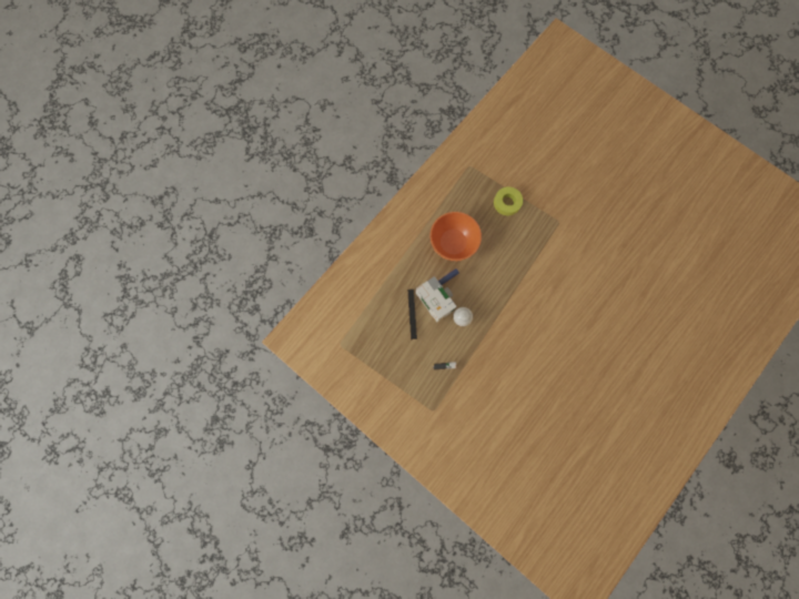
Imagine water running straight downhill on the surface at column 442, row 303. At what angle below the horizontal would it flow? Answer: 0 degrees
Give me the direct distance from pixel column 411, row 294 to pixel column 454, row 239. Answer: 171 millimeters
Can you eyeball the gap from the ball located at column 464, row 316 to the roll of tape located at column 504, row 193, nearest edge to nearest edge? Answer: 254 millimeters
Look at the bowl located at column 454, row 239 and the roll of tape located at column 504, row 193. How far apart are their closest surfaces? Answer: 79 millimeters
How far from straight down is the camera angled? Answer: 12 degrees
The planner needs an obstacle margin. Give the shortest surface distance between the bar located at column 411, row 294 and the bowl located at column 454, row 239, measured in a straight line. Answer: 97 millimeters
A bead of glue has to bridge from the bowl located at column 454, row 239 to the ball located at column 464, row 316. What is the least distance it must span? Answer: 107 millimeters
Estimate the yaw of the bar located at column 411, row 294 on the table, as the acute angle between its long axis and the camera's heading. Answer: 2 degrees
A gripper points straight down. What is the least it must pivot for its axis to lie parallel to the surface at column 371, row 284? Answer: 90 degrees
